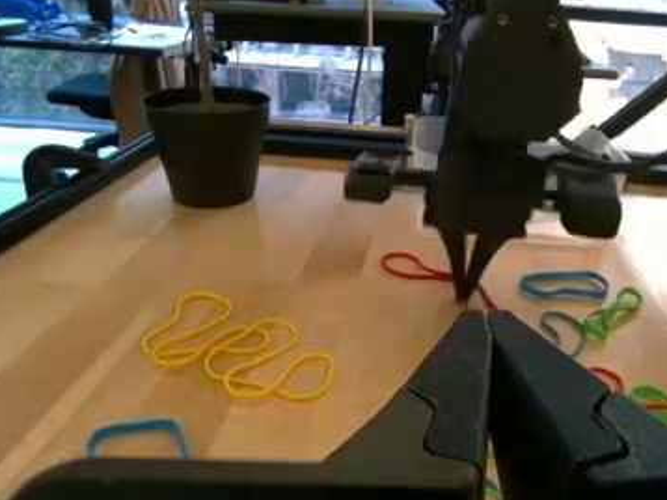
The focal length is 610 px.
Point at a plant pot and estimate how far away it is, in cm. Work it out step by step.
Location: (207, 133)
Edge pixels: (157, 147), (261, 147)
Span in the image = 261 - 157 = 104 px
Real span ≈ 9.5 cm
Depth = focal length * real span / span in the image = 610 * 9.5 / 104 = 55.7 cm
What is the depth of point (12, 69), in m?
3.418
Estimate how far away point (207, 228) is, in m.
0.545
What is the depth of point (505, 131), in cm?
30.7
